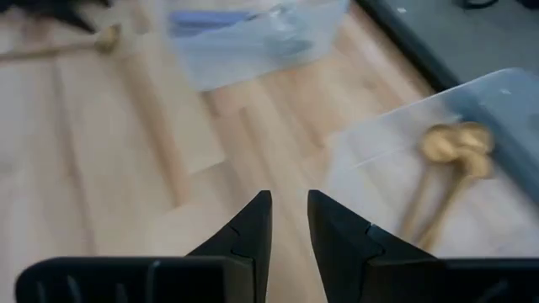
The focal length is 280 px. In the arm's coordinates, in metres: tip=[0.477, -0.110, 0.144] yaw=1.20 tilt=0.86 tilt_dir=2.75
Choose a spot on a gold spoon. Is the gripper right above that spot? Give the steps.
Gold spoon: at (439, 146)
Going straight down, the gripper lands at: (276, 254)
Offset right in the image ~ 0.163 m
Offset up in the image ~ 0.101 m
Image right, in the arm's axes = (cos(yaw), sin(yaw)) = (cos(1.20), sin(1.20)) = (0.362, 0.932)
Image up, in the arm's axes = (-sin(yaw), cos(yaw)) = (-0.932, 0.362)
Move = offset right * image right + offset up * image up = 0.163 * (0.362, 0.932) + 0.101 * (-0.932, 0.362) = (-0.035, 0.188) m
New position = tip + move = (0.477, -0.110) + (-0.035, 0.188) = (0.442, 0.078) m
Distance to move = sqrt((-0.035)**2 + 0.188**2) = 0.191 m
Lined up (within 0.02 m)? 0.191 >= 0.02, so no
